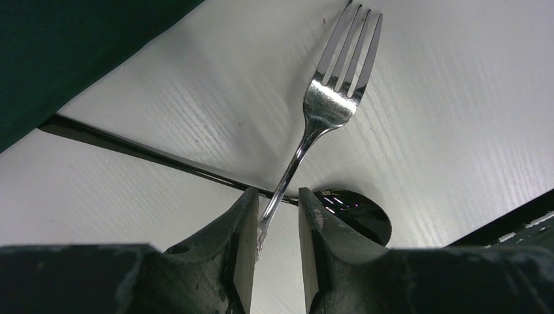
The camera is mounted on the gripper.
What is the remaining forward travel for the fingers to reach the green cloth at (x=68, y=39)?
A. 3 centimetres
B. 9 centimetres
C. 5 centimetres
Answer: C.
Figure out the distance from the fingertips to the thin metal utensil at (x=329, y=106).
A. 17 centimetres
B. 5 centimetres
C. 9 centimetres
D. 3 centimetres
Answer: B.
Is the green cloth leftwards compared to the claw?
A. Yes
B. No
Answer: A.
